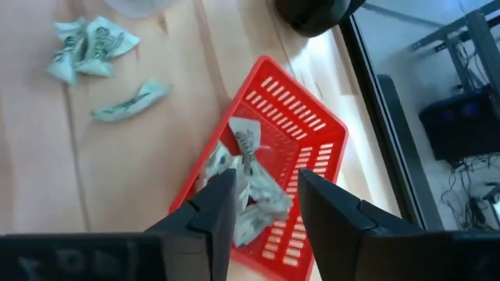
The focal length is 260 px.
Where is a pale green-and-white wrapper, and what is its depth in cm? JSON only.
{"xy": [113, 113], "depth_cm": 18.5}
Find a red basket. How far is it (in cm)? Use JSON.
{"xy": [305, 133], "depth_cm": 26.4}
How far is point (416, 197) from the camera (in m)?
0.35
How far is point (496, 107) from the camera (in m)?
1.88
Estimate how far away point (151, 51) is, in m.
0.22
